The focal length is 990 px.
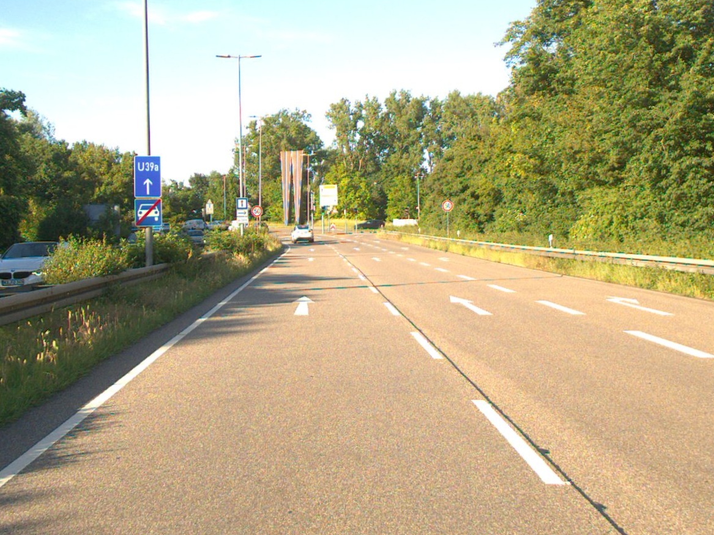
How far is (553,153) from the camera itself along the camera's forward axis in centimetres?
4923

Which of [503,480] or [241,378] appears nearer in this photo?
[503,480]

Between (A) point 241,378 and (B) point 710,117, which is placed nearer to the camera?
(A) point 241,378

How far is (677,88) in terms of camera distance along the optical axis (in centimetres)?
3430

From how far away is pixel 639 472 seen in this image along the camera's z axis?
6.53 meters

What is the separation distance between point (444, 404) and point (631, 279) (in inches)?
735

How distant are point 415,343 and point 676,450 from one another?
674 cm

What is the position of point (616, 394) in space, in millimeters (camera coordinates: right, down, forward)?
(2502, 1165, 9652)

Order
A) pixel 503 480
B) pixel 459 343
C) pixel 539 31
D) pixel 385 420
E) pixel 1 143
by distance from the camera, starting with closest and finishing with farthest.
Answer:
1. pixel 503 480
2. pixel 385 420
3. pixel 459 343
4. pixel 539 31
5. pixel 1 143

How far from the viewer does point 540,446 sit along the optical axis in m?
7.15

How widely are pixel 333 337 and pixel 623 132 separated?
2243cm

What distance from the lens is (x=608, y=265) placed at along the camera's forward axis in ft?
93.3

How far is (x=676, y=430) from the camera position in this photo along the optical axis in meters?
7.89

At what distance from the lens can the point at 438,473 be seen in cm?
636

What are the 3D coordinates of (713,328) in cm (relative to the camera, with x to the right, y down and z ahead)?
(557, 90, 1564)

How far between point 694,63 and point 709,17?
4.92 feet

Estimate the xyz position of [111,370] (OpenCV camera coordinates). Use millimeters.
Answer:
(-2689, 1073, 10818)

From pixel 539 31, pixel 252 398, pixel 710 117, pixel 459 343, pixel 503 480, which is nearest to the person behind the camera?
pixel 503 480

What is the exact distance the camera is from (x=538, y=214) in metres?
54.7

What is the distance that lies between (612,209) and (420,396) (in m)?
33.7

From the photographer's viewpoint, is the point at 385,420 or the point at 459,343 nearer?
the point at 385,420

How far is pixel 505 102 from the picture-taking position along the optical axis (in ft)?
189

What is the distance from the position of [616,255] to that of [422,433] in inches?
885
